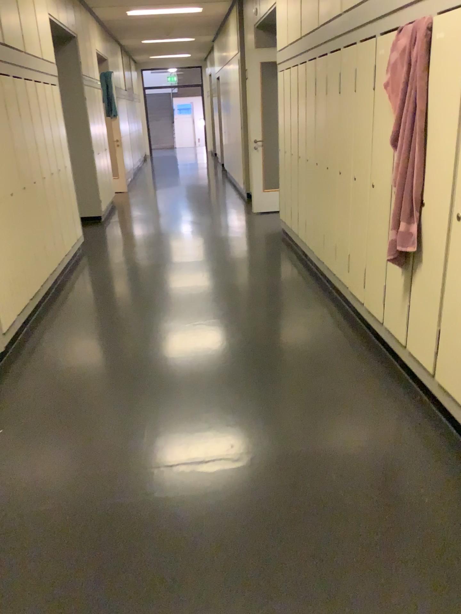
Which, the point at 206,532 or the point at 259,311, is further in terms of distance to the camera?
the point at 259,311

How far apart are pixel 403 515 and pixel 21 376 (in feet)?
7.50

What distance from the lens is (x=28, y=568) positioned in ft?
5.73

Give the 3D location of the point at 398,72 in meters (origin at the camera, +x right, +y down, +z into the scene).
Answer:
(0.80, -1.08, 2.41)

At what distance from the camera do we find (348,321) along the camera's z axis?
3.59m

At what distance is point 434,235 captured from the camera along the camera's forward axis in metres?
2.27

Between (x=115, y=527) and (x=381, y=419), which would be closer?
(x=115, y=527)

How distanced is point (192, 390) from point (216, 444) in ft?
1.65

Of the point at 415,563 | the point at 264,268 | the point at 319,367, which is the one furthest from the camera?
the point at 264,268

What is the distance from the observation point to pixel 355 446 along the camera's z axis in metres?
2.28

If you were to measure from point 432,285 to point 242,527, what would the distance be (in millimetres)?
1339

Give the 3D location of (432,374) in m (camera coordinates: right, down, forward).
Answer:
(0.96, 0.35, 2.40)

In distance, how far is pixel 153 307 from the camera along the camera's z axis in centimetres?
402

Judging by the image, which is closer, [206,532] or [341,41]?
[206,532]

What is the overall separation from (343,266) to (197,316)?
1134 millimetres

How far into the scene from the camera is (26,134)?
3986 mm

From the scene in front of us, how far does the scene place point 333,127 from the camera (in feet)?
11.9

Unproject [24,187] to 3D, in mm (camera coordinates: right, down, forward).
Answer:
(-1534, -846, 3797)

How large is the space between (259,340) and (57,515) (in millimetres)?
1730

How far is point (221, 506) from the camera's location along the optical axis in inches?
77.6

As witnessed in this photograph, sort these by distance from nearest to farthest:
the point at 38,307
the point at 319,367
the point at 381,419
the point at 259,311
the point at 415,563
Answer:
1. the point at 415,563
2. the point at 381,419
3. the point at 319,367
4. the point at 259,311
5. the point at 38,307

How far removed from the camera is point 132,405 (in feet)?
8.84

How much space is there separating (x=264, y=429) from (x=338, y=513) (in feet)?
2.00
